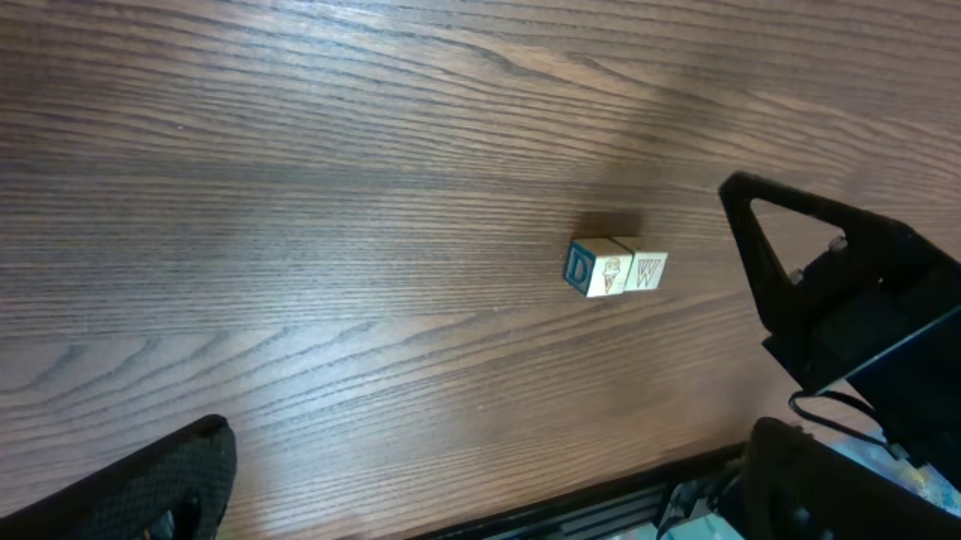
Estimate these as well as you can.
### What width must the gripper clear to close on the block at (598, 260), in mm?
41

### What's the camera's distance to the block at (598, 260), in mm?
305

